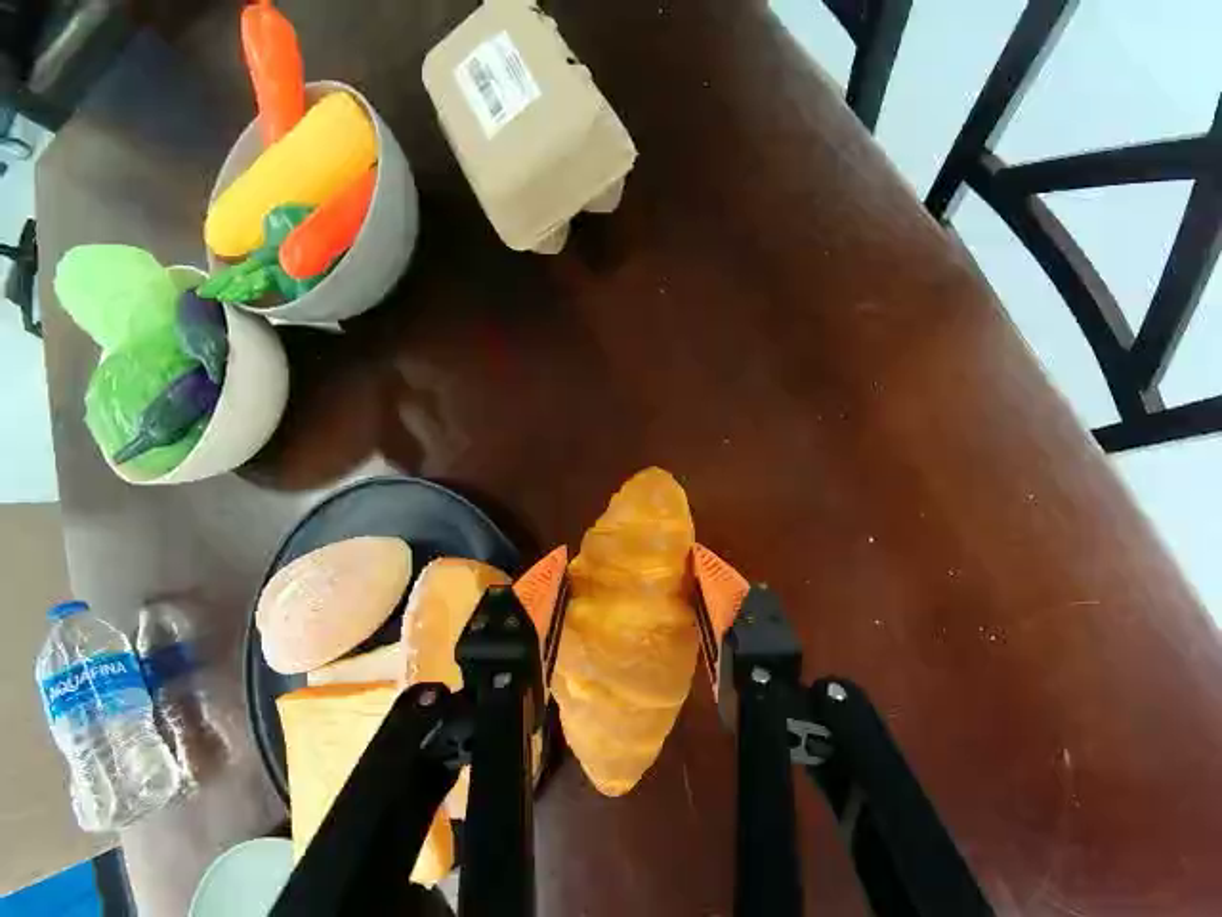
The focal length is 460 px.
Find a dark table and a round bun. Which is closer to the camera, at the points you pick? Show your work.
Dark table: pixel (900, 572), depth: about 23.2 cm
Round bun: pixel (337, 602), depth: about 27.7 cm
Compare the depths: 23.2 < 27.7
Closer to the camera: dark table
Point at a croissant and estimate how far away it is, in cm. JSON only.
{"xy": [627, 631], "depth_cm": 17.2}
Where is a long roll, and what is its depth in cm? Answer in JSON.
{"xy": [449, 616], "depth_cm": 24.5}
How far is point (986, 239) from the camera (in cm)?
83.2
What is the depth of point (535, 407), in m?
0.305
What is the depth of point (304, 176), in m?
0.299
